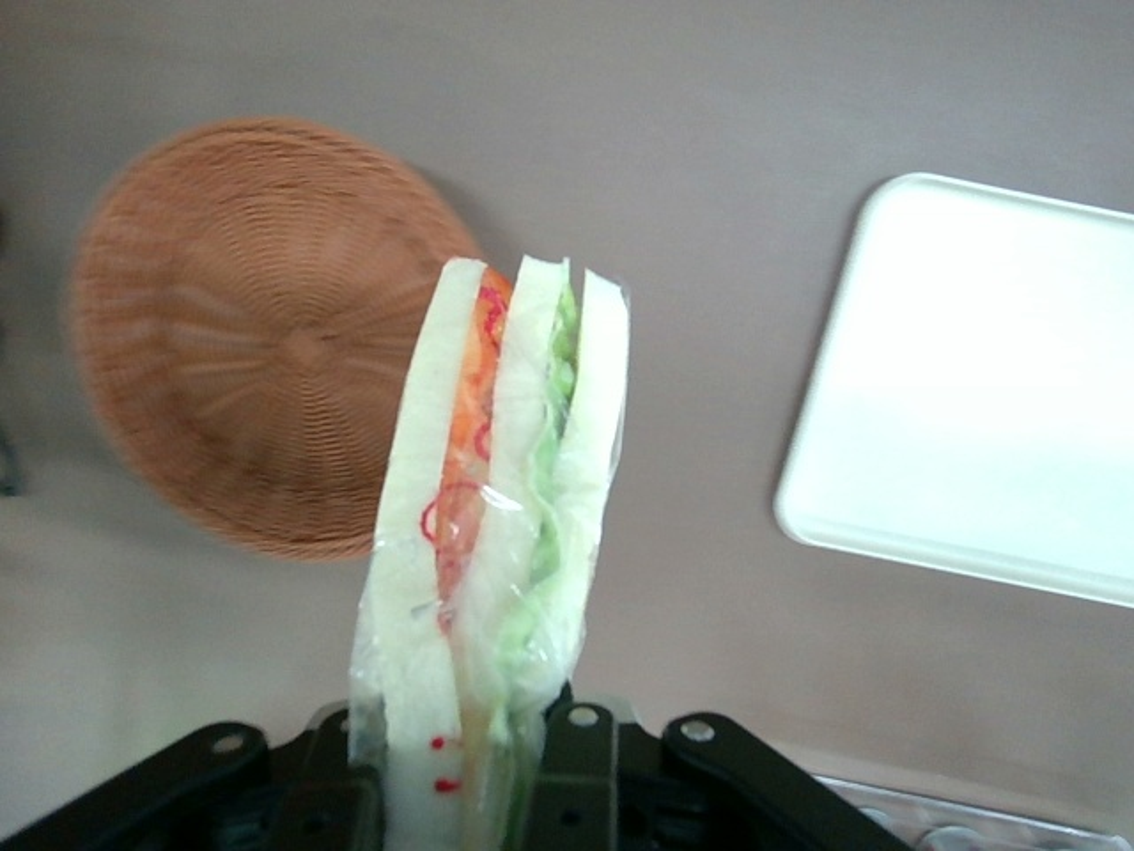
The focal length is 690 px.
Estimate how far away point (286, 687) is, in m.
0.60
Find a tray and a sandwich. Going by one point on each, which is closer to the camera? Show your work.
Tray: pixel (977, 382), depth ≈ 47.7 cm
Sandwich: pixel (504, 516), depth ≈ 12.8 cm
Comparison: 12.8 < 47.7
Closer to the camera: sandwich
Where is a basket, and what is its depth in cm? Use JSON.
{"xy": [248, 337], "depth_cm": 49.0}
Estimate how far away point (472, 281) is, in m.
0.16
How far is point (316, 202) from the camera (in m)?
0.46
